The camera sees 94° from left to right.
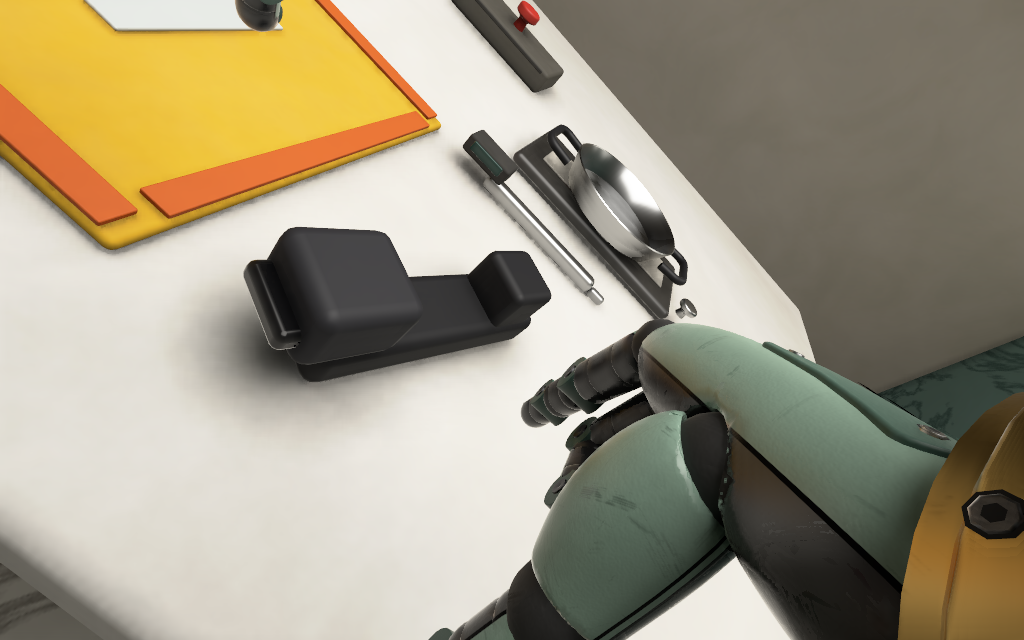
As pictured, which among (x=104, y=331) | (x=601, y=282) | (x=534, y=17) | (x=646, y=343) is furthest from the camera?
(x=534, y=17)

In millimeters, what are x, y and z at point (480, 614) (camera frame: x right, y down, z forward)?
(-6, 56, 91)

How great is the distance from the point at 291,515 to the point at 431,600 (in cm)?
7.7

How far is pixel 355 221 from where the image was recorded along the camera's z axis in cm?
32.4

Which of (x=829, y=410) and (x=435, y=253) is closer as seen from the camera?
(x=829, y=410)

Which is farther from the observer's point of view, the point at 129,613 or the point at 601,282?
the point at 601,282

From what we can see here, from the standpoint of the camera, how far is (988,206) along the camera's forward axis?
5.580 feet

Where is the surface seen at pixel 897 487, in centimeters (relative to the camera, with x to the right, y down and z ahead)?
(4.1, 1.8, 5.0)

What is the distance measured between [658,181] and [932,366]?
190.9 cm

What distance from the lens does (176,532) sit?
0.176 m

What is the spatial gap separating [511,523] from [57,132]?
295 millimetres

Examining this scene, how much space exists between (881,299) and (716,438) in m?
2.415

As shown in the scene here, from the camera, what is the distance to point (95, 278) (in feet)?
0.664

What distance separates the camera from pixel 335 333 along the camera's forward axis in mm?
190

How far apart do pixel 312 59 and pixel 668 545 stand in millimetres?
428

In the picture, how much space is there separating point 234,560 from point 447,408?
0.133 m

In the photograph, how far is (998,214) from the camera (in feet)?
5.585

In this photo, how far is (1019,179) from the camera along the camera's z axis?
5.368ft

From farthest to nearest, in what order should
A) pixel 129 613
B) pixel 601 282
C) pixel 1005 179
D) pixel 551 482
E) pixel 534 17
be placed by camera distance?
pixel 1005 179
pixel 534 17
pixel 601 282
pixel 551 482
pixel 129 613

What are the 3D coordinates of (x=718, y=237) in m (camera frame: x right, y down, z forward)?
(0.447, -0.179, 1.034)

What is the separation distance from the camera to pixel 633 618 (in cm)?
7.4

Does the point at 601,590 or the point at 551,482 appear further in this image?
the point at 551,482

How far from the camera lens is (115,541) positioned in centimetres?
16.4
